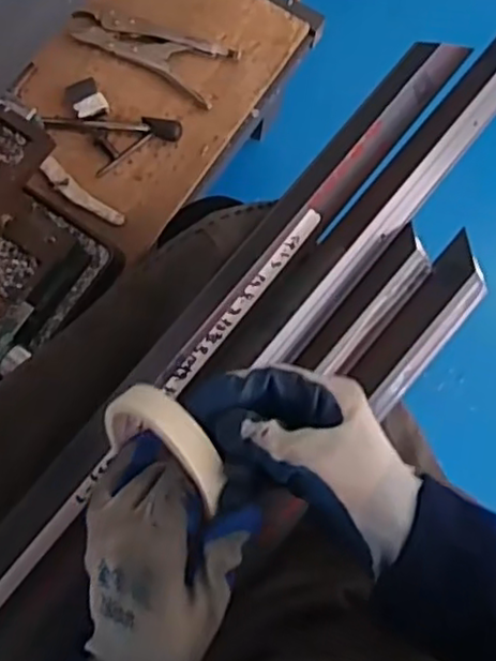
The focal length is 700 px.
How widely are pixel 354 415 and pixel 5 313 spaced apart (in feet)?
1.333

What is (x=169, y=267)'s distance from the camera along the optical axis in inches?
24.70

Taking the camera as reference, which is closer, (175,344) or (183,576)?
(183,576)

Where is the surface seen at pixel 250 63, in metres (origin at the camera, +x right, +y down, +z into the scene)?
(0.004, -0.322, 0.819)

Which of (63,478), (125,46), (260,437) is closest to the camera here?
(260,437)

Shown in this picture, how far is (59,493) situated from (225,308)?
193 mm

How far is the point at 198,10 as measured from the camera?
0.828 m

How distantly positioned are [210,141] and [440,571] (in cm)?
55.1

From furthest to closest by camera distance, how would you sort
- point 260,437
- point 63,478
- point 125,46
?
point 125,46 → point 63,478 → point 260,437

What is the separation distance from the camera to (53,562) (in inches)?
21.80

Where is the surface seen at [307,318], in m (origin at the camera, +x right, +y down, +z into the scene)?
(0.049, -0.012, 0.605)

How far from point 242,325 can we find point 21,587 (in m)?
0.261

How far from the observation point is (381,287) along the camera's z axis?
611 mm

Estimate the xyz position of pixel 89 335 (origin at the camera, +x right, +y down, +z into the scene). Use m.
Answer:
(-0.141, 0.004, 0.624)

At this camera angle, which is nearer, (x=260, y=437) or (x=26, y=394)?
(x=260, y=437)

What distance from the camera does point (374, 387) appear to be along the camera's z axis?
592mm

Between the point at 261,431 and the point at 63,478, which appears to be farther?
the point at 63,478

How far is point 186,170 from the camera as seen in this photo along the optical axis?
80.1cm

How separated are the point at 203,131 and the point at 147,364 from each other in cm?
34.2

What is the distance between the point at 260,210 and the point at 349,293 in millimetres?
111

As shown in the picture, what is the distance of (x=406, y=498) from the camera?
1.270ft

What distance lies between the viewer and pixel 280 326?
608 mm

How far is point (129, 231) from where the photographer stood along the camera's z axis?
2.565 ft
